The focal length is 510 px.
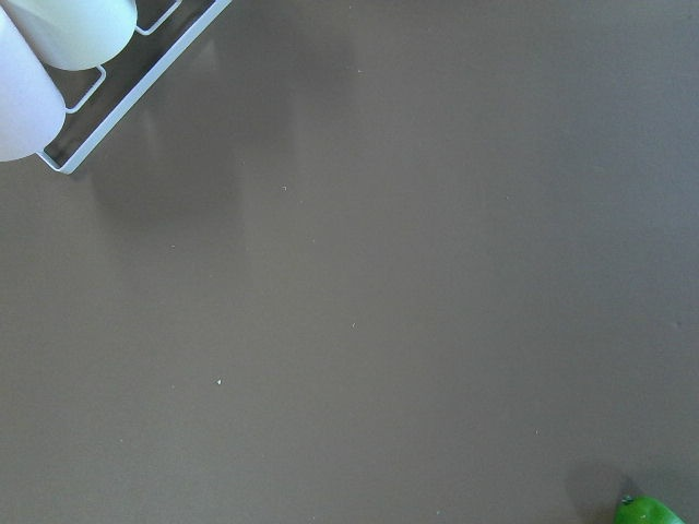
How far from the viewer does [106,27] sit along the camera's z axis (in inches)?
12.35

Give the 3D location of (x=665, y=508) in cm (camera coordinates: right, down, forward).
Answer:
(24.3, 18.8, 38.9)

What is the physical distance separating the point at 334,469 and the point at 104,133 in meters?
0.33

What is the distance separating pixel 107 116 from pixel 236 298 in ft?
0.59

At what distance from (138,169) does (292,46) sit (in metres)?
0.16

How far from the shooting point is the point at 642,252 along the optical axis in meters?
0.40

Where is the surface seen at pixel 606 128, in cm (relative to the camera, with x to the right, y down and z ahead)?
(20.2, -10.8, 39.9)

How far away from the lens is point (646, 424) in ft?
1.30

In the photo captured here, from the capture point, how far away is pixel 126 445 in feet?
1.36

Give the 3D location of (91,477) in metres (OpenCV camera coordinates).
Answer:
(-0.212, 0.174, 0.415)

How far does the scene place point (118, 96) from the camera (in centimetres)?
41.2

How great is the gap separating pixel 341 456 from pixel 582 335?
214 millimetres

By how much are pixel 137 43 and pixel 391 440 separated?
14.99 inches

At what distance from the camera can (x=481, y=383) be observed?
1.319 feet

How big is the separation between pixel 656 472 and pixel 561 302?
15.2cm

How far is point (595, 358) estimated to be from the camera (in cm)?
39.8

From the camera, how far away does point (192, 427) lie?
41.1cm

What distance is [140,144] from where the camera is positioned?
0.41 m
